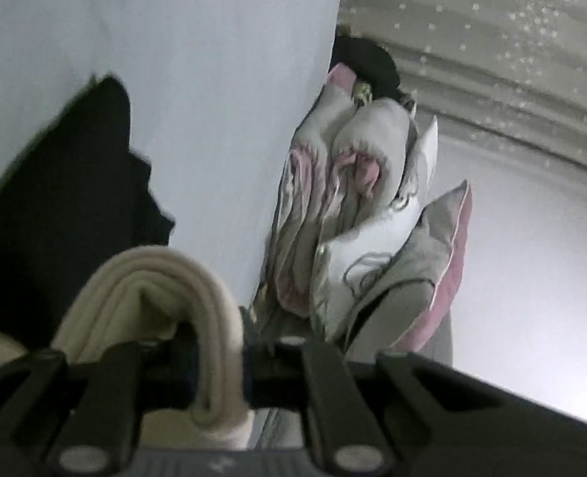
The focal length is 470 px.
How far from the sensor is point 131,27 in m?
0.18

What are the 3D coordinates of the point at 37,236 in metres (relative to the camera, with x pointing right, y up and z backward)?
(-0.088, 0.000, -0.144)

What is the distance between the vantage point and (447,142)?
260.0 centimetres

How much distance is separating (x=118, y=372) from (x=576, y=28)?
272.5cm

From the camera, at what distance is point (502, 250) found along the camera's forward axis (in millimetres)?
2064

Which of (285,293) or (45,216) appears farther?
(285,293)

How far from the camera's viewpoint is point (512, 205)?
2.35m

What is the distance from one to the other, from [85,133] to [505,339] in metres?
1.82

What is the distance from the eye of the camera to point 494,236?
2.12m

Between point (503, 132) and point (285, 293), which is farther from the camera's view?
point (503, 132)

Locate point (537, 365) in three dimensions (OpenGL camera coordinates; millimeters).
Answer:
(966, -495, -1596)

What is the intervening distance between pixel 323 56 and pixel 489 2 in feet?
4.81

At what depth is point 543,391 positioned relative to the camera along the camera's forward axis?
4.970ft

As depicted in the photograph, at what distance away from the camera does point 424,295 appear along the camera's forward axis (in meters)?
0.98

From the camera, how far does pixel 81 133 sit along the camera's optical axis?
0.519ft

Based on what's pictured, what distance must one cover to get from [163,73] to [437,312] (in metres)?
0.89

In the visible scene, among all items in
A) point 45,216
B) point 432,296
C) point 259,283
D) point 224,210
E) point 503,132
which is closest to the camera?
point 45,216

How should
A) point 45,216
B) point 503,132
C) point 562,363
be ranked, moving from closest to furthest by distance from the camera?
point 45,216 < point 562,363 < point 503,132

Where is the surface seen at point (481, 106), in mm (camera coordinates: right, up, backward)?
(1083, 721, -2412)

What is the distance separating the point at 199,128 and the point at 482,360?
1562 mm

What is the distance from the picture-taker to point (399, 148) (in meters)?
1.18

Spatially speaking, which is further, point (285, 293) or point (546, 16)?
point (546, 16)

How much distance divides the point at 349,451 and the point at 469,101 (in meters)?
2.66
